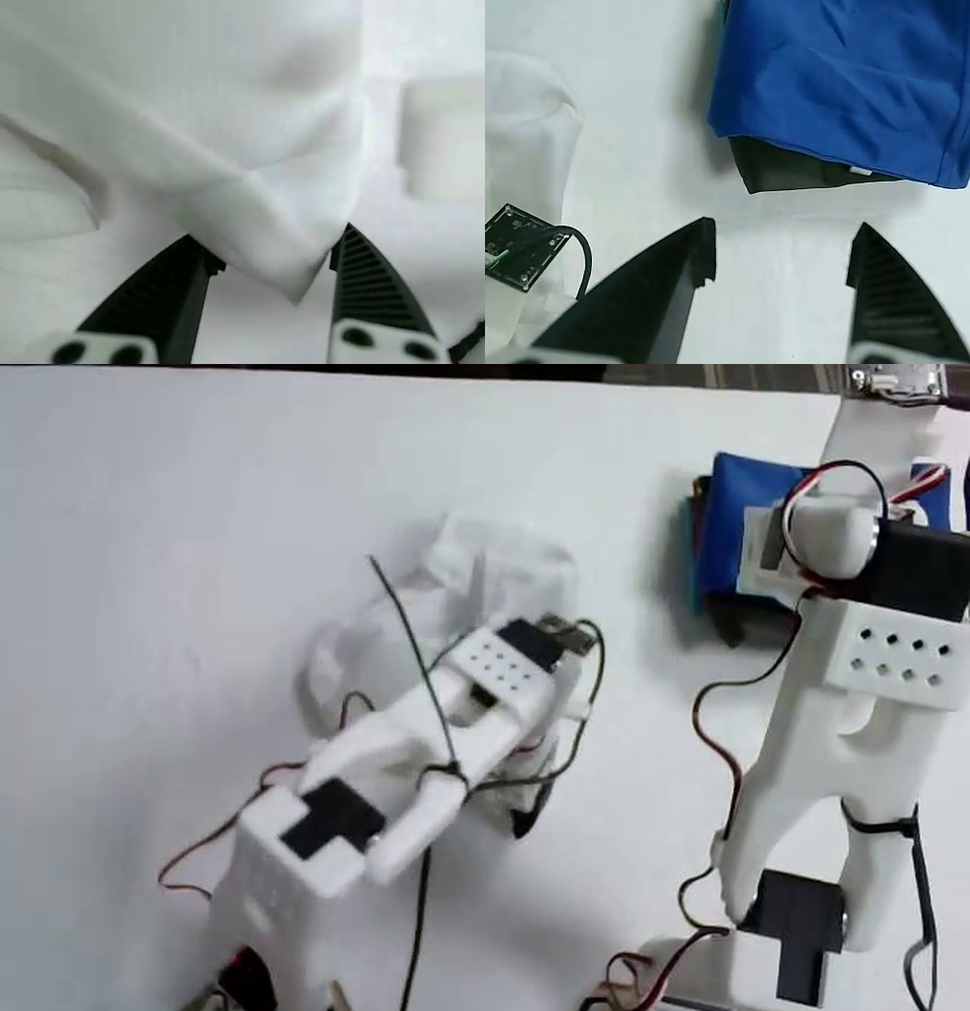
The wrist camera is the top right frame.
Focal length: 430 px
more remote of the folded blue shirt @ (854, 56) and the surface at (675, 242) - the folded blue shirt @ (854, 56)
more remote of the surface at (909, 316) and the surface at (832, 312) - the surface at (832, 312)
more remote of the surface at (901, 175) and the surface at (967, 308) - the surface at (967, 308)
more remote of the surface at (543, 206) and the surface at (766, 161) - the surface at (543, 206)
3D distance between the surface at (967, 308) and the folded blue shirt @ (854, 56) - 20 cm
